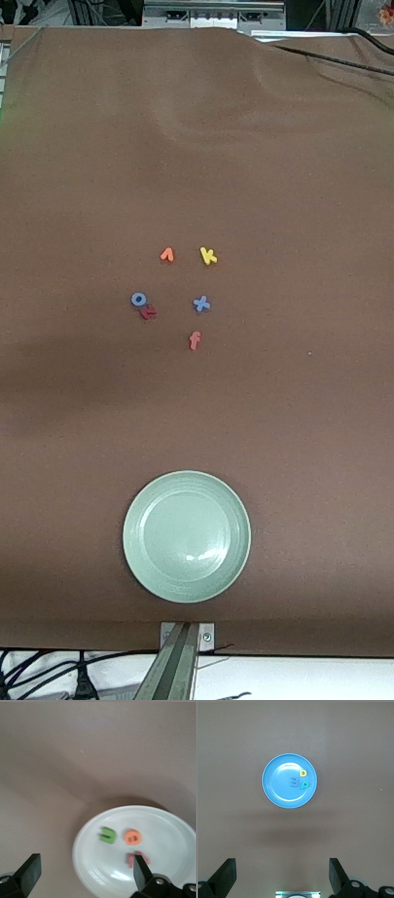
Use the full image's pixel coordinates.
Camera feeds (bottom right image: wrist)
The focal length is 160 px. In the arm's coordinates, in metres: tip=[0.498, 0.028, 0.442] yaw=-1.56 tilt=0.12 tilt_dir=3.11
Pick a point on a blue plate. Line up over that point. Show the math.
Blue plate: at (280, 785)
Spot straight below the gripper: (291, 793)
Gap right in the image ≈ -0.040 m
Gap up in the image ≈ 0.030 m
Image right, in the arm's axes = (cos(yaw), sin(yaw)) = (cos(-1.56), sin(-1.56)) = (0.011, -1.000)
Image up, in the arm's axes = (-sin(yaw), cos(yaw)) = (1.000, 0.011)
Move = gap right * image right + gap up * image up = -0.040 * (0.011, -1.000) + 0.030 * (1.000, 0.011) = (0.030, 0.040) m
Goal = tip + move = (0.498, 0.028) + (0.030, 0.040) = (0.528, 0.068) m
Length of the move = sqrt(0.030^2 + 0.040^2) = 0.050 m
Lined up before the move (within 0.02 m)? 0.050 >= 0.02, so no
